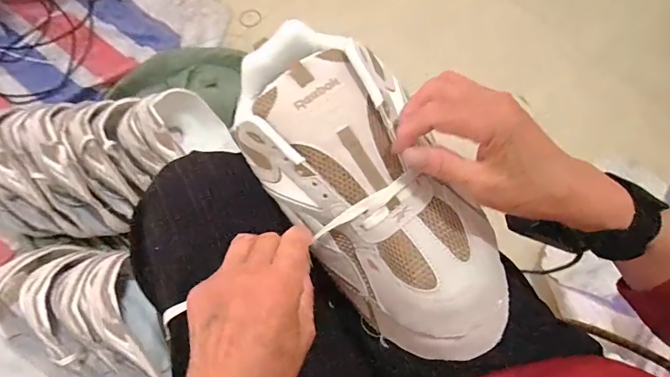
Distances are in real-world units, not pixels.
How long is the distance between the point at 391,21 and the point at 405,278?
91.5 cm

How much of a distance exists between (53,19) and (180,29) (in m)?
0.250

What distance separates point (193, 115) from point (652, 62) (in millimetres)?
1116

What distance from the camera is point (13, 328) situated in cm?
63.0

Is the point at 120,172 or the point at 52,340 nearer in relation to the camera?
the point at 52,340

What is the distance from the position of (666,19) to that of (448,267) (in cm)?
108.8

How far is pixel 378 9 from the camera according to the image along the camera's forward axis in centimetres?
106.4

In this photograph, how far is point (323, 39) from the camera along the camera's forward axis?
13.90 inches

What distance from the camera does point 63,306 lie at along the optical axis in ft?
1.897

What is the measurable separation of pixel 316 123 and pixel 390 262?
11.6 cm

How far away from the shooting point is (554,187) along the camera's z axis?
0.254m

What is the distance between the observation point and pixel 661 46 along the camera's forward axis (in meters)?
0.998

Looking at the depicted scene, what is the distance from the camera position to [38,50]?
0.890 m

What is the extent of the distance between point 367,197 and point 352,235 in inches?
1.34

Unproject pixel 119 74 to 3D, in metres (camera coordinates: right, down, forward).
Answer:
(-0.450, -0.238, 0.855)

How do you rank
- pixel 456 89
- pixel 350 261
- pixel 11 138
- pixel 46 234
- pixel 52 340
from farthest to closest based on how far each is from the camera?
pixel 46 234
pixel 11 138
pixel 52 340
pixel 350 261
pixel 456 89

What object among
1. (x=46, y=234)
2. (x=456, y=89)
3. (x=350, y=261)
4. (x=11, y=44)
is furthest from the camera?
(x=11, y=44)

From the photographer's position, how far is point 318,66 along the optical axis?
0.985 ft

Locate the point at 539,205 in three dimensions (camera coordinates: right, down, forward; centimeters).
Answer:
(13.1, 1.1, 25.6)

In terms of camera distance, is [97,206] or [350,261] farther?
[97,206]

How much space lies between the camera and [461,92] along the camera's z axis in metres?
0.273

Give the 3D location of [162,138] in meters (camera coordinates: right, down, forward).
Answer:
(-0.267, -0.078, 0.631)
